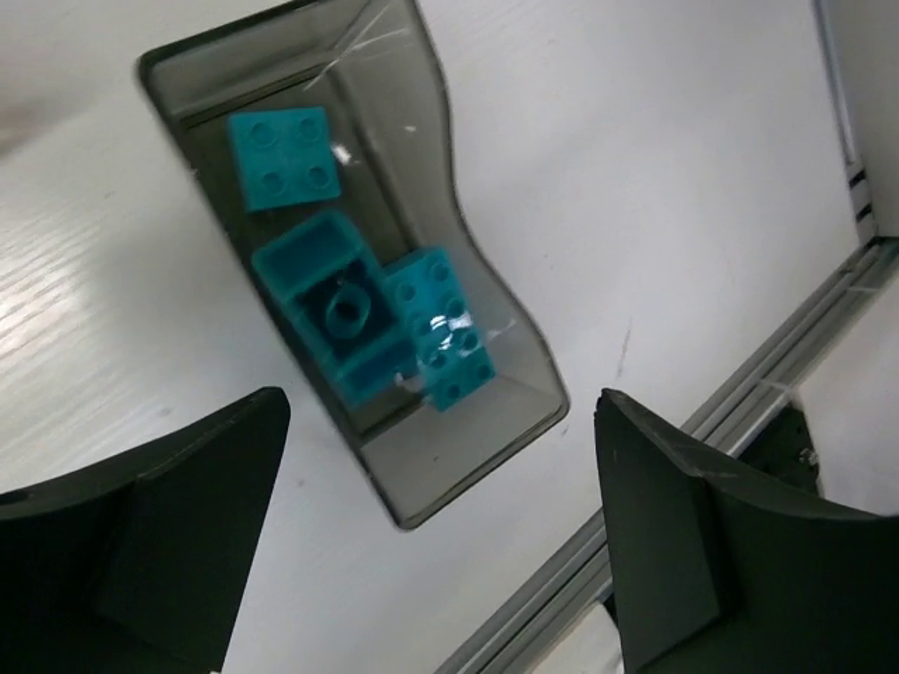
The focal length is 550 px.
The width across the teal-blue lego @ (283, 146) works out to 3.2 cm.
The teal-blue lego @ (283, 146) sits 18.8 cm from the camera.
